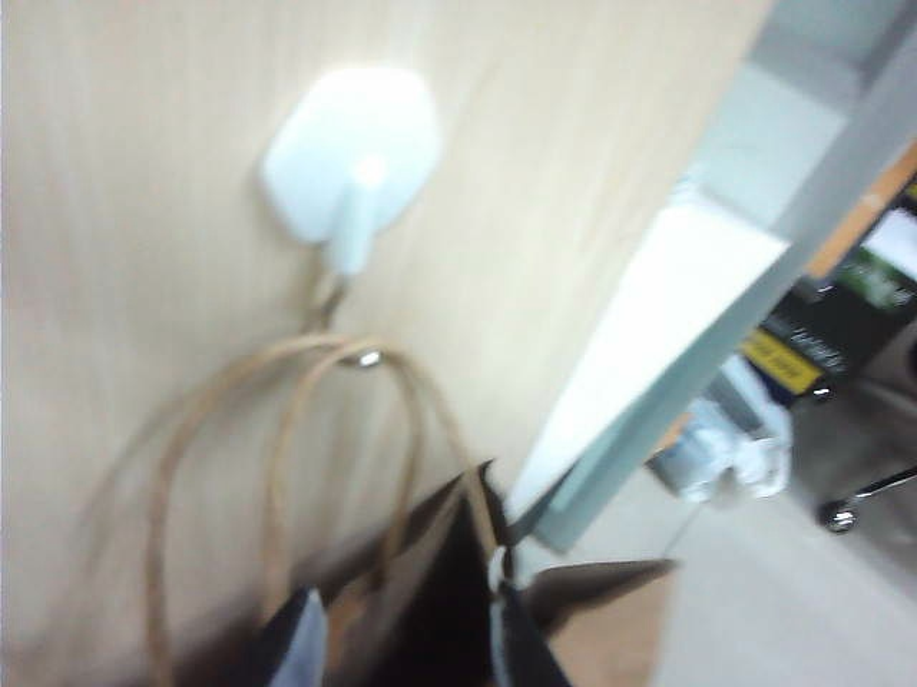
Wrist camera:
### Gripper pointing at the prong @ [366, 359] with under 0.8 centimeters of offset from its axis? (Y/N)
N

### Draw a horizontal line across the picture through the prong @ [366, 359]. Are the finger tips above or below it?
below

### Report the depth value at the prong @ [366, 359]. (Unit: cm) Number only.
12.8

